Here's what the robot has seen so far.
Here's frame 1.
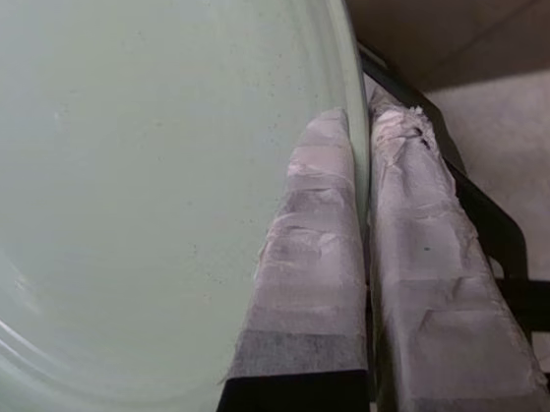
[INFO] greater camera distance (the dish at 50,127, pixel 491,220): pixel 491,220
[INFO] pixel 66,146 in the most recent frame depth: 0.198 m
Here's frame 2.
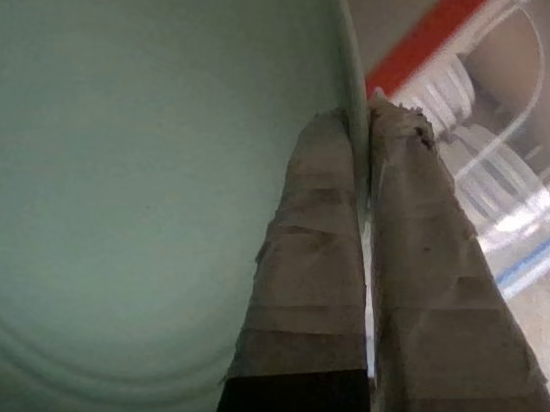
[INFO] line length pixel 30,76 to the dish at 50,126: 0.016 m
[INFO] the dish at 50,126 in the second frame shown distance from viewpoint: 0.201 m
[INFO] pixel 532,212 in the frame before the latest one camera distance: 0.686 m
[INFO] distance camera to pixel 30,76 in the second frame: 0.198 m
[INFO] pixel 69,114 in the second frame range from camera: 0.197 m
